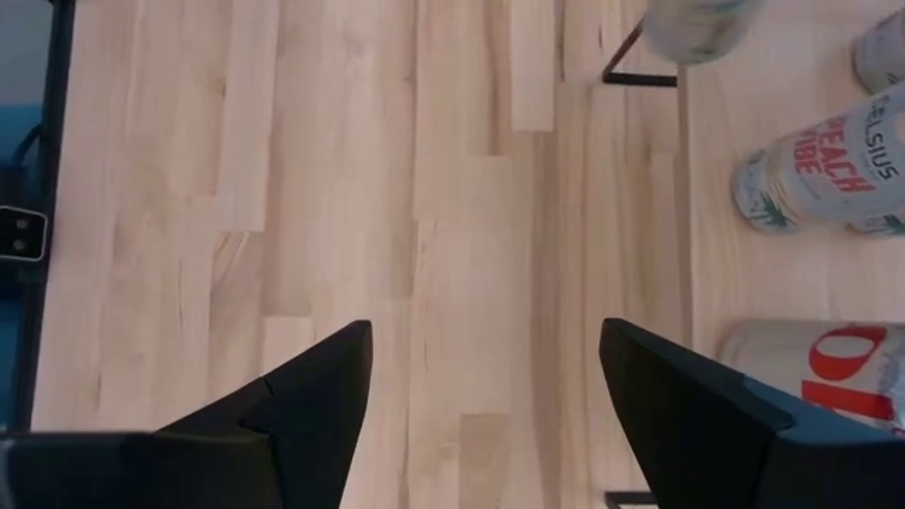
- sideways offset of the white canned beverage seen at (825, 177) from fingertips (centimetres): 17.4 to the right
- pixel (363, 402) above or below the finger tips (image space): below
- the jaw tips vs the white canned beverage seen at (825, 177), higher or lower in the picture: lower
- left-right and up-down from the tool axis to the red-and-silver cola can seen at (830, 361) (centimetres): 15.9 to the right and 5.9 down
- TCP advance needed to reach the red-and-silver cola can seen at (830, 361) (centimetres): 7.9
